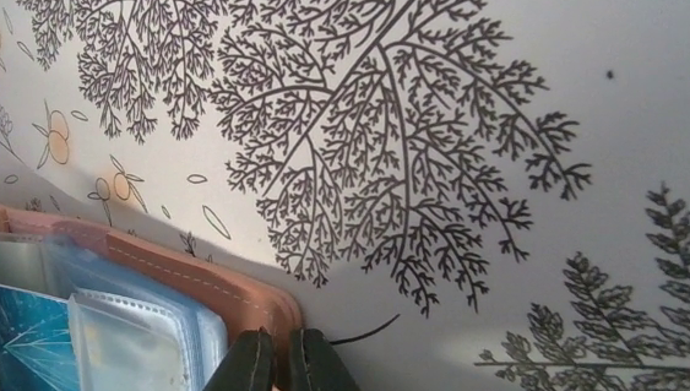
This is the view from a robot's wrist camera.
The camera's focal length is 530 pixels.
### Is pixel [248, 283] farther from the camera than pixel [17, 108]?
No.

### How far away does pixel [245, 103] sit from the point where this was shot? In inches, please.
3.7

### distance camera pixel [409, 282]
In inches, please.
3.2

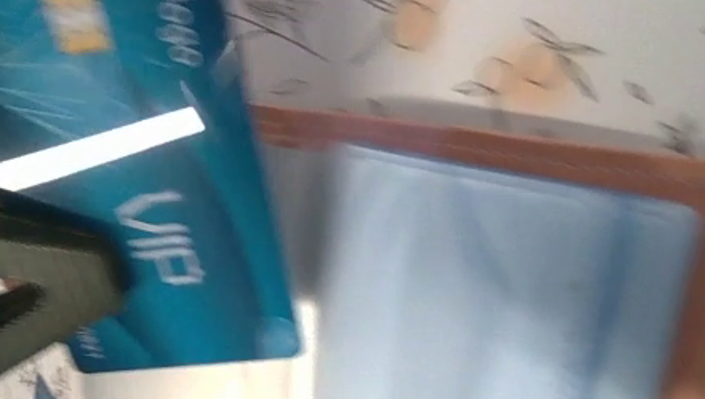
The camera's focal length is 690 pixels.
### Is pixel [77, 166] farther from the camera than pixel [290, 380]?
No.

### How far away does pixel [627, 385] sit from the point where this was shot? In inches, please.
4.5

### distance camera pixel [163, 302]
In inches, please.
5.4

